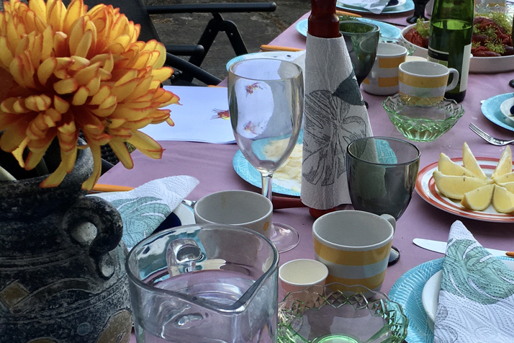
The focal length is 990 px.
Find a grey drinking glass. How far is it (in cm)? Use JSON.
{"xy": [266, 122], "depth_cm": 104.3}
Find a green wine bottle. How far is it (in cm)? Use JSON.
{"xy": [456, 1], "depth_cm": 161.4}
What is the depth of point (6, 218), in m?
0.75
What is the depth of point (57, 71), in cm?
71.3
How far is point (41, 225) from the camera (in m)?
0.76
